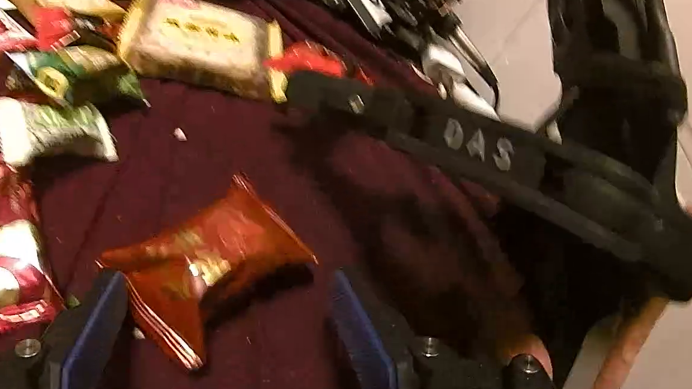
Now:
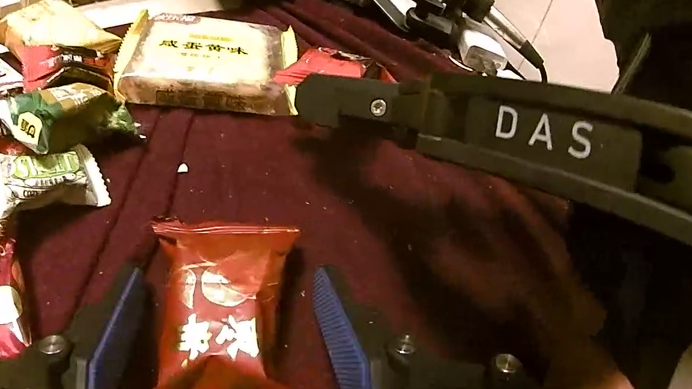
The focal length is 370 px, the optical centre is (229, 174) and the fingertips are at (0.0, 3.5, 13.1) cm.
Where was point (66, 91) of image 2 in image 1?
[79, 52]
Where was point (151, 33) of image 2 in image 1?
[155, 10]
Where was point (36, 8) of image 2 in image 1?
out of view
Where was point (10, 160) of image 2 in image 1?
[32, 108]
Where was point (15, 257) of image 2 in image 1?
[32, 196]
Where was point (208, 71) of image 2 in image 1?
[206, 52]
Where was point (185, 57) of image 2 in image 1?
[186, 37]
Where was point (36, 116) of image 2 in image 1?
[60, 72]
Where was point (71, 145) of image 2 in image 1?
[84, 102]
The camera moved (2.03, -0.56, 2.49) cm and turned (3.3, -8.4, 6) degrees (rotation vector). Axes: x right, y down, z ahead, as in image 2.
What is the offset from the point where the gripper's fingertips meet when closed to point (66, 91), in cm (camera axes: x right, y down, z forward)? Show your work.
In image 1: (79, 52)
Lens distortion: large, but it mostly cancels out here
Without the rotation = (79, 52) rotated by (-3.3, 8.4, -6) degrees = (131, 93)
Parallax in x = 131 − 66 = 65 px
Pixels from centre = 131 − 229 = -98 px
Depth = (focal length × move right − pixels from centre × move ahead) ÷ parallax = (370 × 2.03 − (-98) × 2.49) ÷ 65 = (751.1 − (-244.02)) ÷ 65 = 995.12 ÷ 65 = 15.3 cm
Right of the camera ≈ -7.3 cm
Down from the camera ≈ -3.8 cm
From the fingertips = (right, down, depth) − fingertips = (-7.3, -3.8, 15.3) − (0.0, 3.5, 13.1) = (-7.3, -7.3, 2.2) cm
Is that point where the fingertips would close? no
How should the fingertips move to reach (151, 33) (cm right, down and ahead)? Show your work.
In image 1: (155, 10)
Lens distortion: large, but it mostly cancels out here
Without the rotation = (155, 10) rotated by (-3.3, 8.4, -6) degrees = (196, 43)
Parallax in x = 196 − 151 = 45 px
Pixels from centre = 196 − 229 = -33 px
Depth = (focal length × move right − pixels from centre × move ahead) ÷ parallax = (370 × 2.03 − (-33) × 2.49) ÷ 45 = (751.1 − (-82.17)) ÷ 45 = 833.27 ÷ 45 = 18.5 cm
Right of the camera ≈ -4.2 cm
Down from the camera ≈ -7.5 cm
From the fingertips = (right, down, depth) − fingertips = (-4.2, -7.5, 18.5) − (0.0, 3.5, 13.1) = (-4.2, -11.0, 5.4) cm
Is that point where the fingertips would close? no
